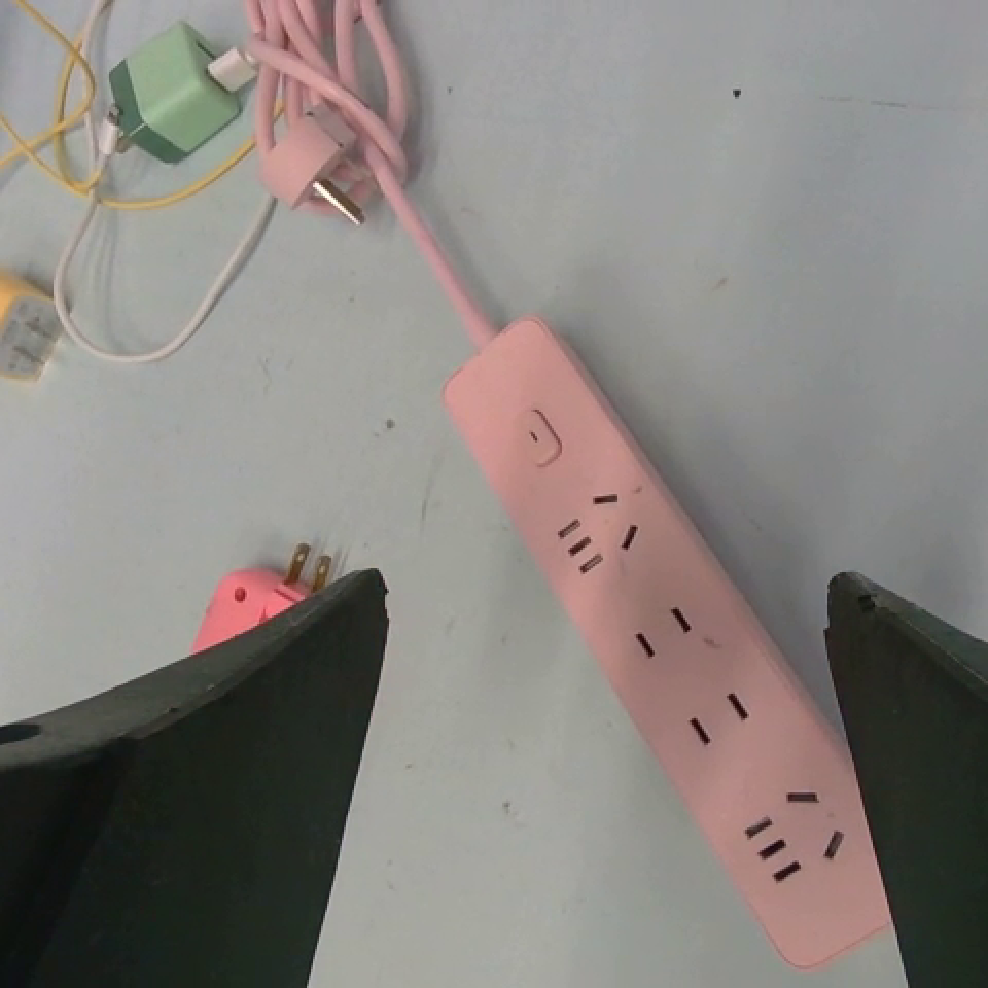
> In this view, is the green plug located to the left of the fingertips?
Options: No | Yes
Yes
> do the fingertips overshoot the green plug when the gripper goes 20 inches forward?
Options: No | Yes
Yes
